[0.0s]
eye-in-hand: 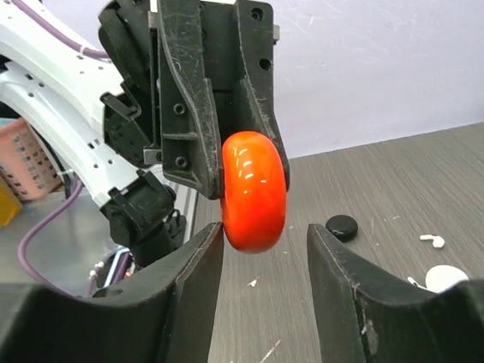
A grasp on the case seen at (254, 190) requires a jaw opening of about two centimetres.
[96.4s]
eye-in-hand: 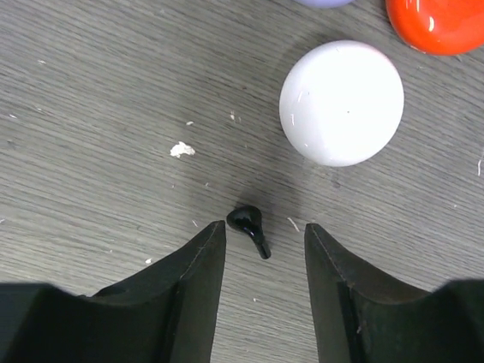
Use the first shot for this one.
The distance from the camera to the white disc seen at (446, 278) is forty-one centimetres.
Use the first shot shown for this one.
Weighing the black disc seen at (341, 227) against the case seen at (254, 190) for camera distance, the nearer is the case.
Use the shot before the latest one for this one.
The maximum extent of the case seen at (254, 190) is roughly five centimetres.
